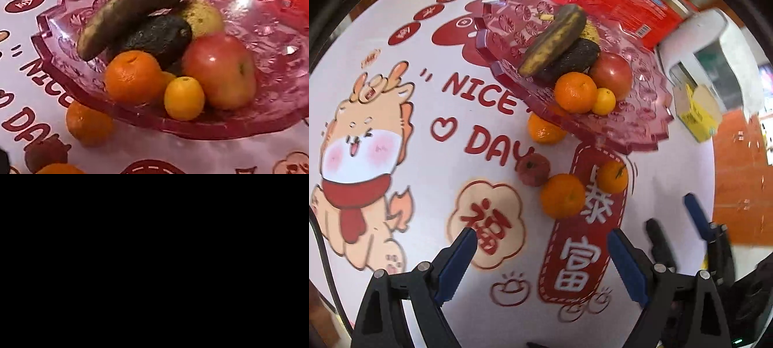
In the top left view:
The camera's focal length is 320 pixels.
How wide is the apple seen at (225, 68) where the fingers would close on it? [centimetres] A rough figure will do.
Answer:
roughly 7 cm
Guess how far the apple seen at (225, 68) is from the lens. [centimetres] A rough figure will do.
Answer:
The camera is 25 cm from the apple seen at (225, 68).
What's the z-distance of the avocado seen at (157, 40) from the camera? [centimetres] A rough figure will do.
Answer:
About 26 cm from the camera.
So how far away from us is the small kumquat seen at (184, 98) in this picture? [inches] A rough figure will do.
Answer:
Estimated at 10 in.
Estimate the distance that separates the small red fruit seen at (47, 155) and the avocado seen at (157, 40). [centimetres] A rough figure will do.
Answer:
roughly 13 cm
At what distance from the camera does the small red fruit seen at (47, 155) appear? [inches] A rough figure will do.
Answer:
It's 8 in away.
